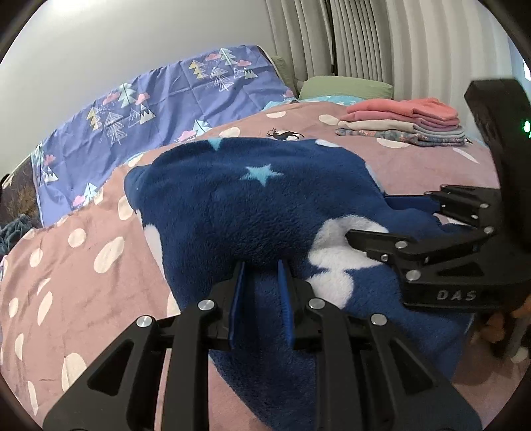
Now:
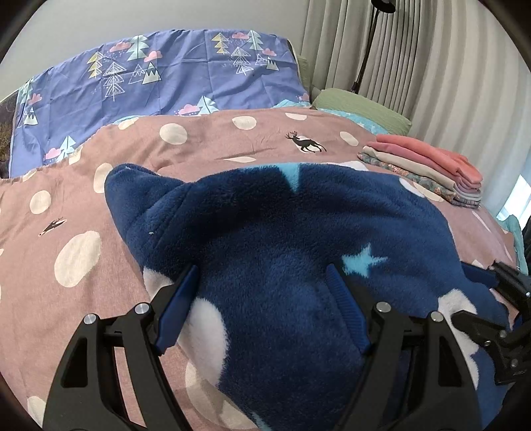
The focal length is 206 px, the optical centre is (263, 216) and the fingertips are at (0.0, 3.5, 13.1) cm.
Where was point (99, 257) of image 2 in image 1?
[123, 249]
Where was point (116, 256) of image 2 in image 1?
[133, 244]
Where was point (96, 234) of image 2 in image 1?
[121, 237]
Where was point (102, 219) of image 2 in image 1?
[125, 228]
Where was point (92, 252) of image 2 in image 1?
[119, 247]
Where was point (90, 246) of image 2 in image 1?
[117, 245]
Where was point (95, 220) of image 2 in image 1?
[120, 232]
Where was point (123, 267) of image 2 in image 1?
[138, 248]
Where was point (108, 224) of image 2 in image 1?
[129, 229]
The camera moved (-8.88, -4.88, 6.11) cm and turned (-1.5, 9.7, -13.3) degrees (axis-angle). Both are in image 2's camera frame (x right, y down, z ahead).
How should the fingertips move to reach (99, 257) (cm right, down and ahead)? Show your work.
Match in image 1: (123, 249)
Lens distortion: too large to triangulate
Depth by eye ≈ 14.3 cm
Right of the camera ≈ -15.2 cm
Down from the camera ≈ 3.9 cm
From the fingertips = (right, down, depth) - fingertips = (-15.2, 3.9, 14.3) - (0.0, 3.5, 13.1) = (-15.2, 0.4, 1.2) cm
Between the fingers? no
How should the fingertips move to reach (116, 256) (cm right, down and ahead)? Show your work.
Match in image 1: (133, 244)
Lens distortion: too large to triangulate
Depth by eye ≈ 14.8 cm
Right of the camera ≈ -13.2 cm
Down from the camera ≈ 3.6 cm
From the fingertips = (right, down, depth) - fingertips = (-13.2, 3.6, 14.8) - (0.0, 3.5, 13.1) = (-13.2, 0.1, 1.7) cm
Between the fingers? no
